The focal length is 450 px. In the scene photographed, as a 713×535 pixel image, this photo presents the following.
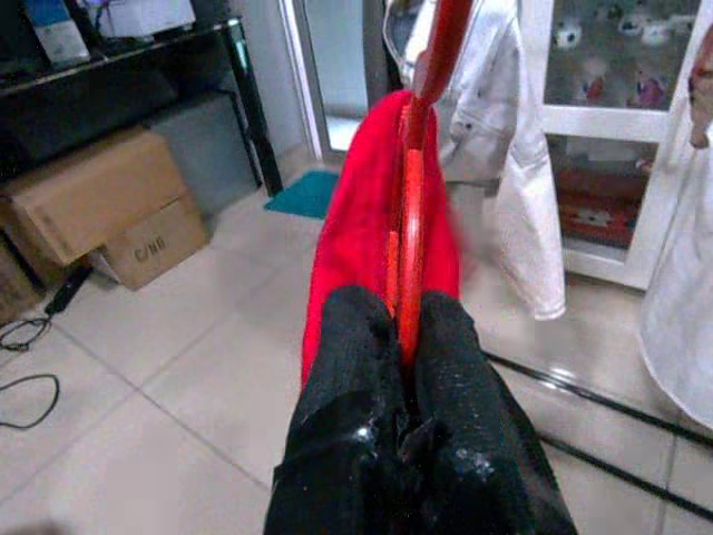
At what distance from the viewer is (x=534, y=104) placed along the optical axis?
19.10 inches

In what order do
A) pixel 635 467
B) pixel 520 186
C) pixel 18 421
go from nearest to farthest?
pixel 520 186 < pixel 635 467 < pixel 18 421

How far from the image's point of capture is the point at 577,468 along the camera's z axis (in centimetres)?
81.5

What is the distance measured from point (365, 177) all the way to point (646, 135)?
0.96 m

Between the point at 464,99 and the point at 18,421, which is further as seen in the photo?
the point at 18,421

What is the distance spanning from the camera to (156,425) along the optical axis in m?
1.02

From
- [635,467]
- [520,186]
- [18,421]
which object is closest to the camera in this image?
[520,186]

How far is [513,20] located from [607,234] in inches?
33.78

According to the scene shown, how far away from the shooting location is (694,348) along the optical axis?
59.8 centimetres

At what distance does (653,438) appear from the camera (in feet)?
2.75

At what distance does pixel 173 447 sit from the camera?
0.97 metres

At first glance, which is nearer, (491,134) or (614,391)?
(491,134)

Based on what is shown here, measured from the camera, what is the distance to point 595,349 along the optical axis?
998 mm

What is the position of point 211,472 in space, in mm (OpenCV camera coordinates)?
(-293, 424, 910)

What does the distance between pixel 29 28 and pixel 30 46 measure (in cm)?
4.3

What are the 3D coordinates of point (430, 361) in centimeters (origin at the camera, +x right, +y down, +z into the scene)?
(1.1, 1.5, 7.0)

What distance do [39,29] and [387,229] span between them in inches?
57.63

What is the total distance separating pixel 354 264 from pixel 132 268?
1460mm

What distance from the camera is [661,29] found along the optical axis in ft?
2.74

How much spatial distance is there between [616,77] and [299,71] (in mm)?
1221

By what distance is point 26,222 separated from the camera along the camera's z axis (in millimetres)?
1241

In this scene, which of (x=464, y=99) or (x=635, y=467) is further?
(x=635, y=467)

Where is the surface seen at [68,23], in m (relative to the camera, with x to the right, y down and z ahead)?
(-0.773, -0.639, 1.217)
